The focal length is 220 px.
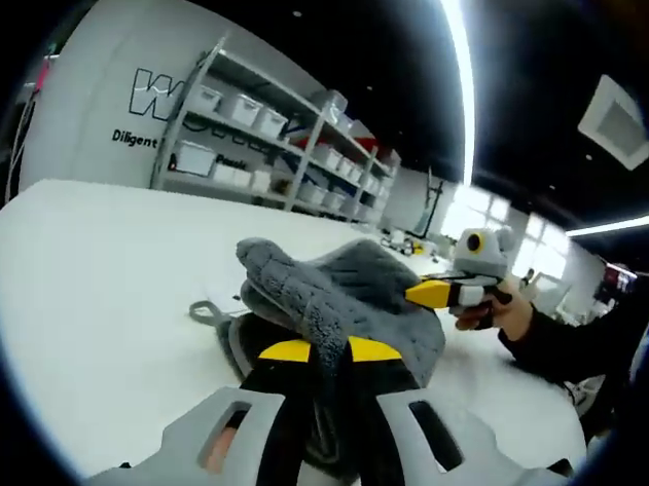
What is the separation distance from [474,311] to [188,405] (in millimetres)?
345

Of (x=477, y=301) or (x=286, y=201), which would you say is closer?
(x=477, y=301)

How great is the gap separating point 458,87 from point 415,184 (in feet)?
11.363

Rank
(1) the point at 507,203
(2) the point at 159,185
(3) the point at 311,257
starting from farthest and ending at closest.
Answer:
(1) the point at 507,203 > (2) the point at 159,185 > (3) the point at 311,257

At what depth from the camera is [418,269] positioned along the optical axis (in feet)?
2.677

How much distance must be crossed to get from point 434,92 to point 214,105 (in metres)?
2.763

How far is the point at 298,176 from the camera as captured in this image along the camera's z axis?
2.412 m

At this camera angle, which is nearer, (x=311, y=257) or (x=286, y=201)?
(x=311, y=257)

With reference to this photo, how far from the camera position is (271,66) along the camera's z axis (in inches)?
80.55

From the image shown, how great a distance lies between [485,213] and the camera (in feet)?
14.685

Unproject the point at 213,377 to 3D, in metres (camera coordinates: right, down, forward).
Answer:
(-0.081, 0.098, 0.122)

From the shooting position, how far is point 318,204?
10.184 ft

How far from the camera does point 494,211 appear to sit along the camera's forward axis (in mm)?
4343

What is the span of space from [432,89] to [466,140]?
1007 millimetres

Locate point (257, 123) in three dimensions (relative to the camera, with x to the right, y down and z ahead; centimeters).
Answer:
(-63.9, -113.3, 179.2)

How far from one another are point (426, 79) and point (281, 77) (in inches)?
75.35

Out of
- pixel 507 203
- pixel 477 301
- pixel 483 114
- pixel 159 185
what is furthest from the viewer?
pixel 507 203

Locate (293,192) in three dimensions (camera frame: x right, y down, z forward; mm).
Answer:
(-363, -591, 2504)

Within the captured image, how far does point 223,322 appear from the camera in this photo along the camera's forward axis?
18.7 centimetres

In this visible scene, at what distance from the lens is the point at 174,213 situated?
428mm

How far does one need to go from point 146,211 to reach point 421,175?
19.368 ft

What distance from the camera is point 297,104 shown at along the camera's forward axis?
2.096 metres

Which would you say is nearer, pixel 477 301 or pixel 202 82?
pixel 477 301
